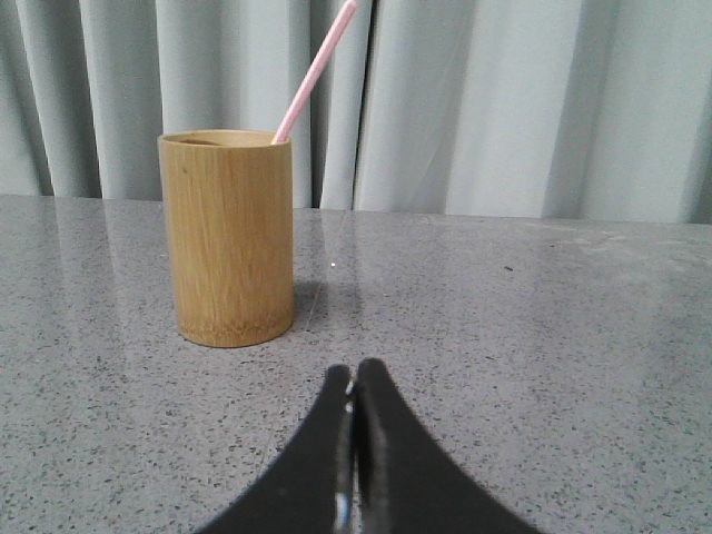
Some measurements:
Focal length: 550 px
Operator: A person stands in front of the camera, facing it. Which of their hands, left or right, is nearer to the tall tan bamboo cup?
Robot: Right.
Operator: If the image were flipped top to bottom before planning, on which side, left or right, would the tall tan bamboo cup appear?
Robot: Left.
